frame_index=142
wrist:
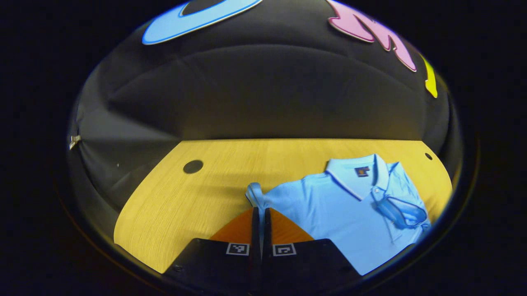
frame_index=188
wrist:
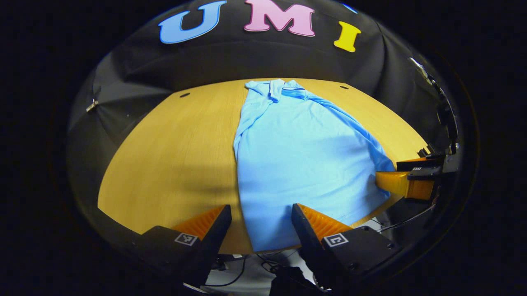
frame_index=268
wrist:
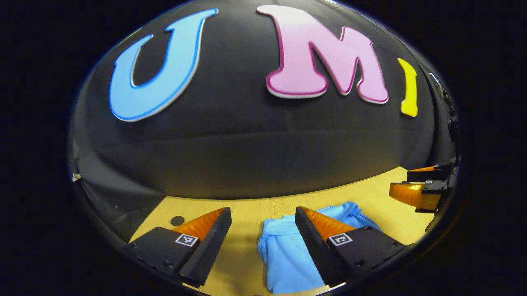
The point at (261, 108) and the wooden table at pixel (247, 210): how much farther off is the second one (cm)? 13.1 cm.
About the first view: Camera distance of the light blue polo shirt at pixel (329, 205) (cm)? Its depth is about 17.4 cm.
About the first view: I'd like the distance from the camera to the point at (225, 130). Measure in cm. I'd say 32.6 cm.
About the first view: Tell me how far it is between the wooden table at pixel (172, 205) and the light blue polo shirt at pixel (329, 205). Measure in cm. Best guess: 26.9 cm.
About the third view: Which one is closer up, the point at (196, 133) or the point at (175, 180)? the point at (196, 133)
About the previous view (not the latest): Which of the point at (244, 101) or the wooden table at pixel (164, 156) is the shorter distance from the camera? It's the wooden table at pixel (164, 156).
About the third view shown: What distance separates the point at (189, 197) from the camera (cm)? I'd estimate 38.7 cm.
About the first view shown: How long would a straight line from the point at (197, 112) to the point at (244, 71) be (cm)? About 15.8 cm, straight-line.
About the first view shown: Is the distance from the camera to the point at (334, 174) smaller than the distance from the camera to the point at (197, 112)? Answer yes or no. yes
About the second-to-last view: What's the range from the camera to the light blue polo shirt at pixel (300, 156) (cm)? It's 19.8 cm away.
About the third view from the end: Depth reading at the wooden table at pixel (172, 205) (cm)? 17.8 cm or so.
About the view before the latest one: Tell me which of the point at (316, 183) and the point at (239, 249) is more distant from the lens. The point at (316, 183) is further.
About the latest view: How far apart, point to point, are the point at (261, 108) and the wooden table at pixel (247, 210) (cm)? The distance is about 32.3 cm.
